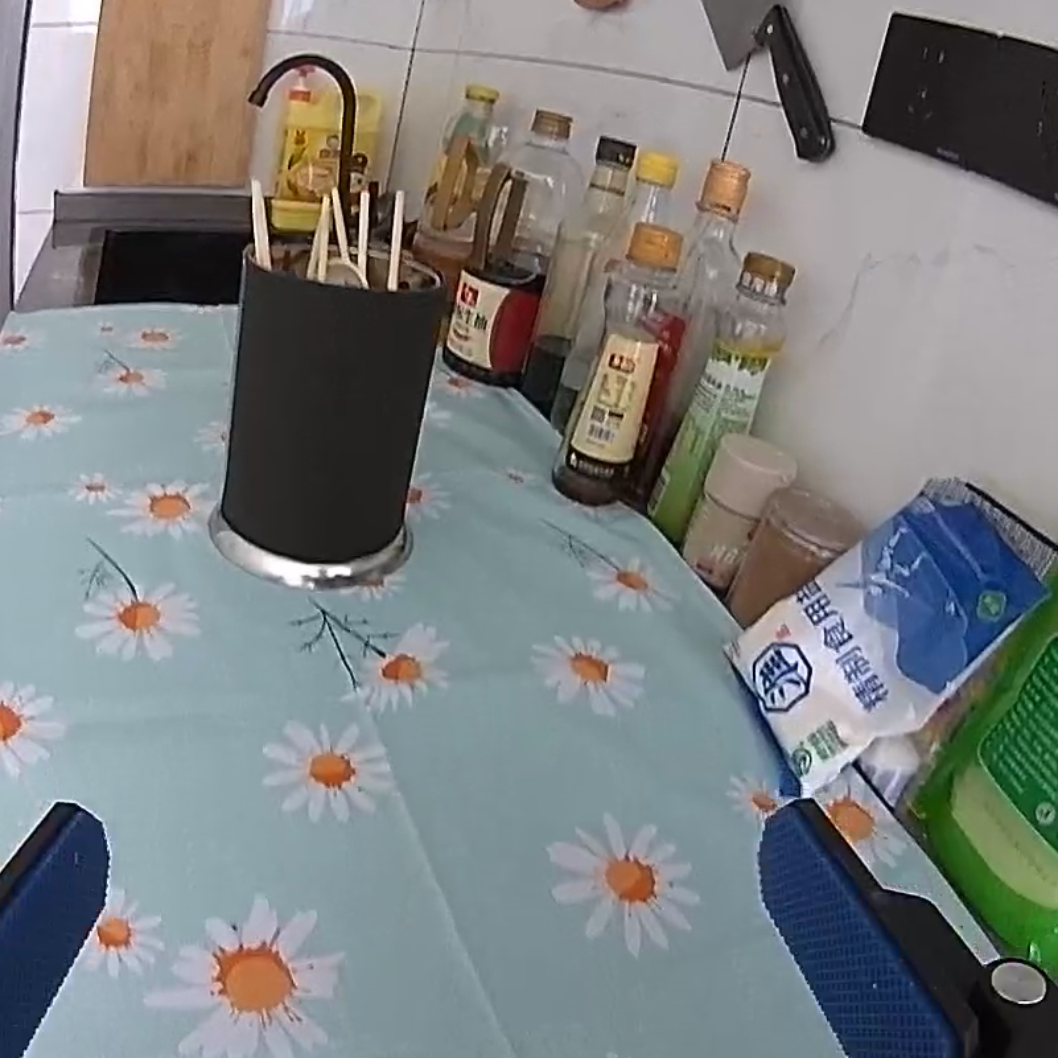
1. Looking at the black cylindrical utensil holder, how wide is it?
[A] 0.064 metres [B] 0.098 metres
B
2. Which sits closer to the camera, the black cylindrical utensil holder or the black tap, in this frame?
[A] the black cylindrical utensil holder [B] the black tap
A
